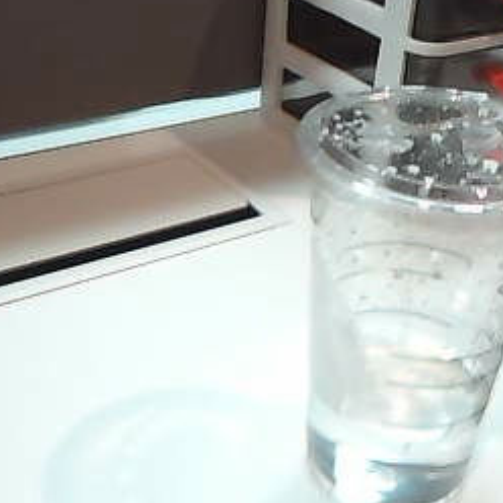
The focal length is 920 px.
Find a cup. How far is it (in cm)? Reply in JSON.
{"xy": [441, 185], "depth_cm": 27.6}
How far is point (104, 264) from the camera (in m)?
0.488
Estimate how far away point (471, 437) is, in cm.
34.3
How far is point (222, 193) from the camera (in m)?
0.567
